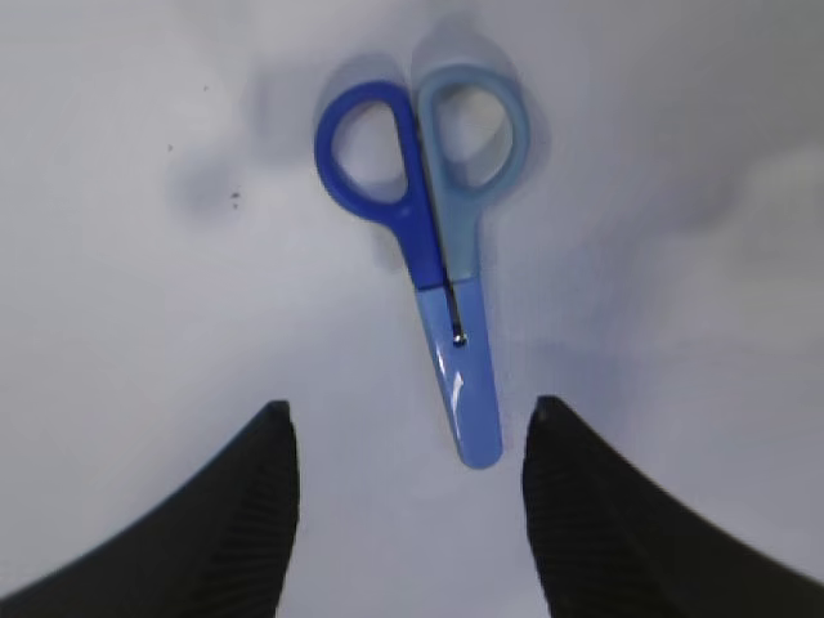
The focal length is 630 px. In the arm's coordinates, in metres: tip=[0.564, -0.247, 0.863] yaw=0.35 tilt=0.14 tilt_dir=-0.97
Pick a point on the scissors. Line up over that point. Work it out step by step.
Scissors: pixel (431, 246)
Where the gripper would land: (396, 257)
Gap right in the picture ≈ 0.010 m
Gap up in the picture ≈ 0.006 m
Picture right, in the arm's axes = (cos(yaw), sin(yaw)) = (cos(0.35), sin(0.35)) = (0.939, 0.343)
Picture up, in the arm's axes = (-sin(yaw), cos(yaw)) = (-0.343, 0.939)
Move = gap right · picture right + gap up · picture up = 0.010 · (0.939, 0.343) + 0.006 · (-0.343, 0.939) = (0.007, 0.009) m
Target = tip + move = (0.564, -0.247) + (0.007, 0.009) = (0.571, -0.238) m
Length of the move = √(0.007² + 0.009²) = 0.011 m
Lined up to begin with (within 0.02 m)? 0.011 < 0.02, so yes
